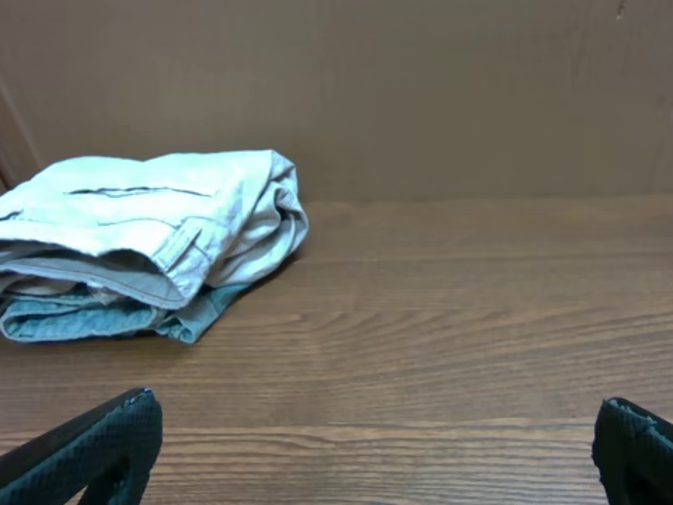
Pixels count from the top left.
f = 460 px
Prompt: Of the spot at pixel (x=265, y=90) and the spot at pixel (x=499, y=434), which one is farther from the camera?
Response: The spot at pixel (x=265, y=90).

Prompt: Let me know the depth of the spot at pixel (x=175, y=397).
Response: Roughly 33.9 cm.

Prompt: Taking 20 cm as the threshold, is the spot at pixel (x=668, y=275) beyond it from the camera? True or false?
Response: True.

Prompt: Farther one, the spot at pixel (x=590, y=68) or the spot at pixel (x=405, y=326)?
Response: The spot at pixel (x=590, y=68).

